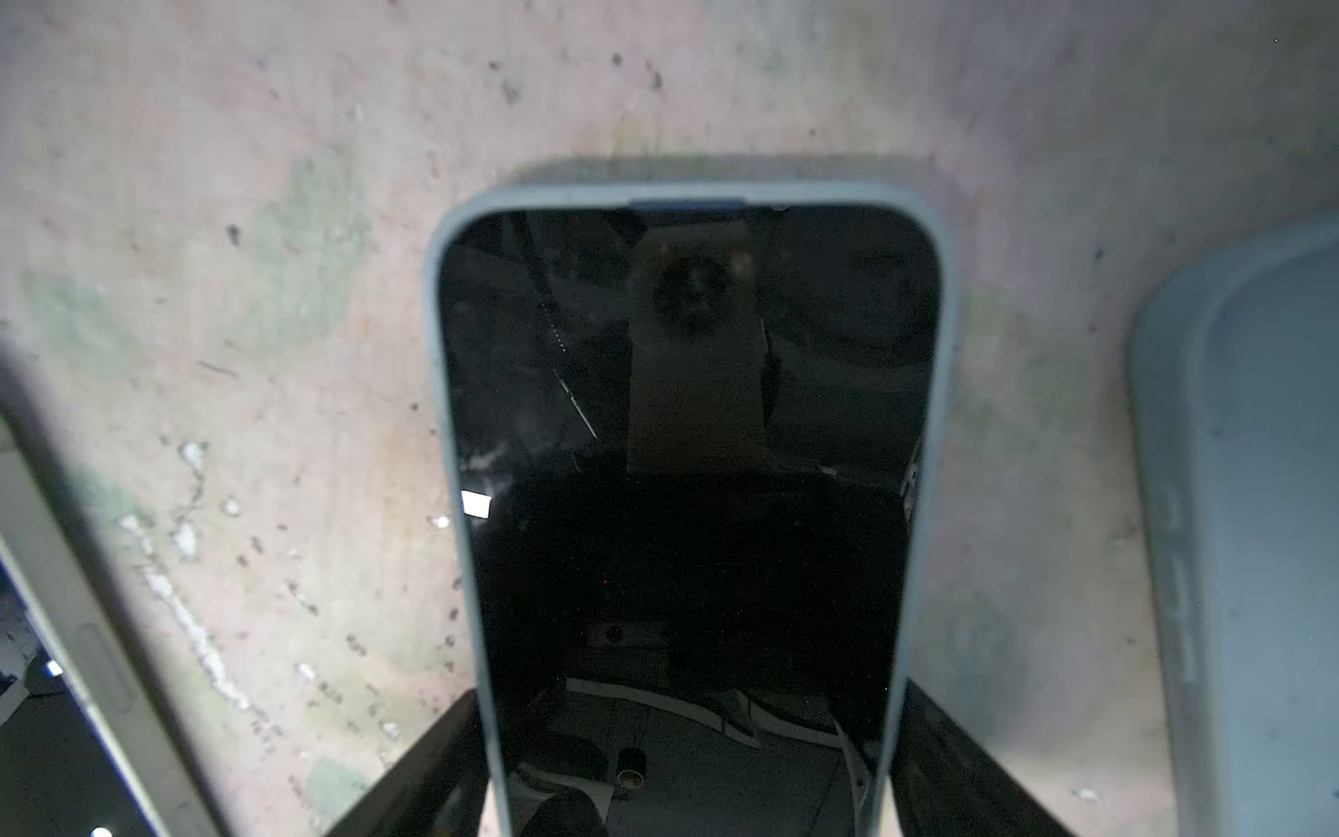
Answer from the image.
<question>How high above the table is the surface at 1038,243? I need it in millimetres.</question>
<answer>Its height is 0 millimeters.</answer>
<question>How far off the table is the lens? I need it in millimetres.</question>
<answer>It's 79 millimeters up.</answer>
